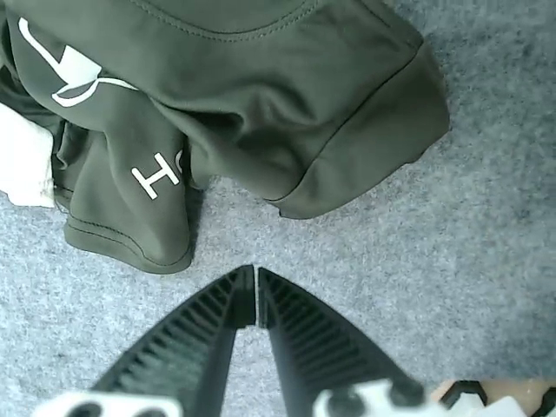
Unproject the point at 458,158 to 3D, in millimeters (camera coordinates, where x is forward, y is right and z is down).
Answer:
(220, 101, -29)

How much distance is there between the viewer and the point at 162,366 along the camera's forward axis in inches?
3.39

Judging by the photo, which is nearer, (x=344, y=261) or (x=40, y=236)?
(x=344, y=261)

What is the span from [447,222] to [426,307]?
54 millimetres

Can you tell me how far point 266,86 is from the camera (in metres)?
0.190

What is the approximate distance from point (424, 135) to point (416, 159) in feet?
0.043

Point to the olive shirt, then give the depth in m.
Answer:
(261,96), 0.189 m

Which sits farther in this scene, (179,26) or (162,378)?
(179,26)

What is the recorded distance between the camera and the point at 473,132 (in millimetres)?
216

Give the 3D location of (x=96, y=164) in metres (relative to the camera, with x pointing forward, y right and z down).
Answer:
(0.221, -0.101, -0.025)

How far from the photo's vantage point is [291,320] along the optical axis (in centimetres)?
10.6

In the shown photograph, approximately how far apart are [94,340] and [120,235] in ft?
0.315

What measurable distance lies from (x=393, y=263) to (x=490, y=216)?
0.196 feet

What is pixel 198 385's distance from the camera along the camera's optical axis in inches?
3.16

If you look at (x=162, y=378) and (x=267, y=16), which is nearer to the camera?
(x=162, y=378)

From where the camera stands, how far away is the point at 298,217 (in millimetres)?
203

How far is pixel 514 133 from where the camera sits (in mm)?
213

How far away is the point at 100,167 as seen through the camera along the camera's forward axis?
221mm
